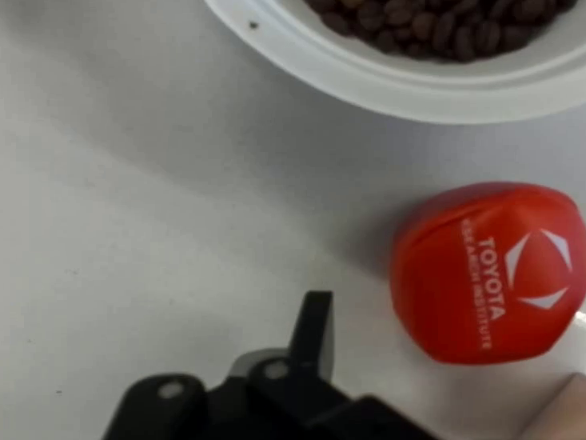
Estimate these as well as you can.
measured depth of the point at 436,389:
19.2 cm
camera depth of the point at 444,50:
16.9 cm
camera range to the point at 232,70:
19.0 cm
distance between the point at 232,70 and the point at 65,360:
10.7 cm
